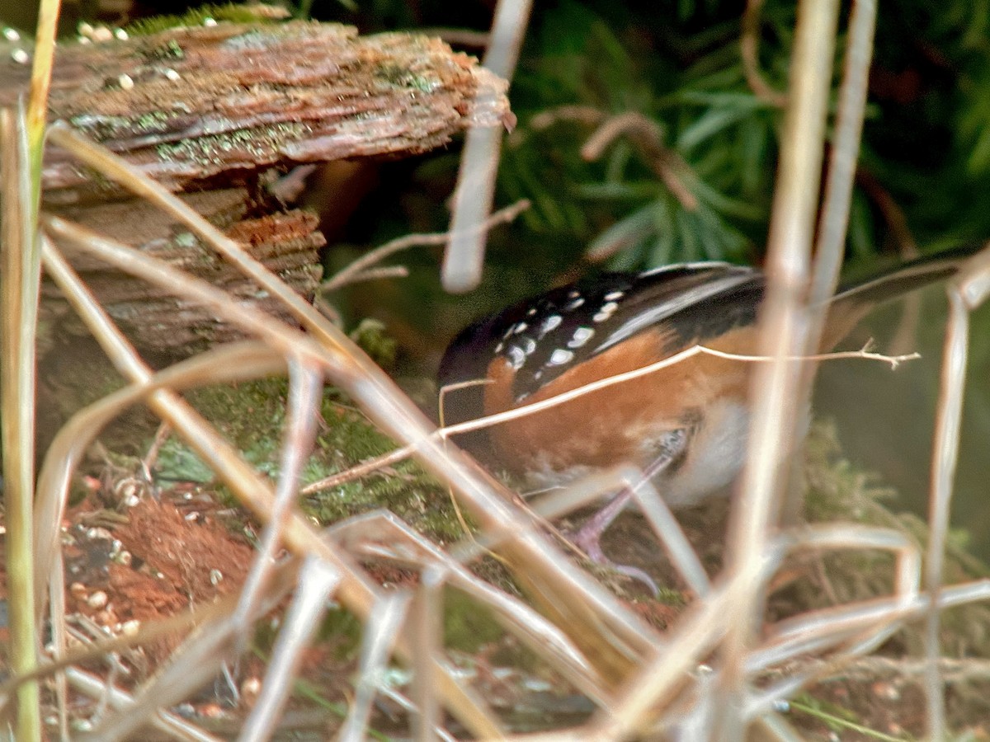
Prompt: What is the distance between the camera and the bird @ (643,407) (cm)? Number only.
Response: 52

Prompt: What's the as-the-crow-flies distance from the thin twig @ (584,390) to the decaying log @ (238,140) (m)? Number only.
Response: 0.12

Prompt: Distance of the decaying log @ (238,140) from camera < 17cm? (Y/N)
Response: N

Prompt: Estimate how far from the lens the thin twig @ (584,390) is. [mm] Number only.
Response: 373

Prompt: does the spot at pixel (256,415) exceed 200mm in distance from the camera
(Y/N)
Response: Y

